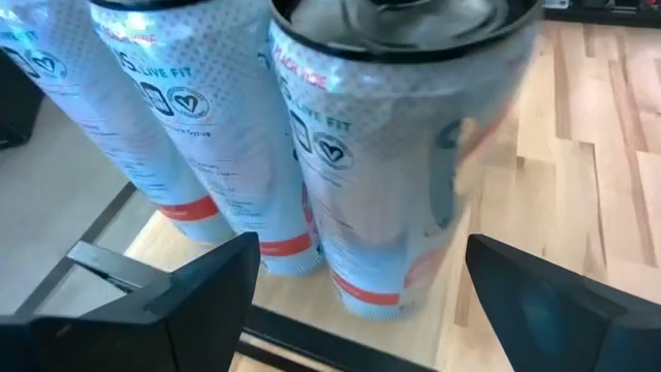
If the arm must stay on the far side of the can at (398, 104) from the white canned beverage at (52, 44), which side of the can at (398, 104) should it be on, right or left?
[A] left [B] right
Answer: [B] right
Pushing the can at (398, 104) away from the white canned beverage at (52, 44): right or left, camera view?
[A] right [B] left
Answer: [A] right
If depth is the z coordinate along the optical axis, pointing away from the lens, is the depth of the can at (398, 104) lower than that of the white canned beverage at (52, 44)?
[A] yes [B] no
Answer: [A] yes
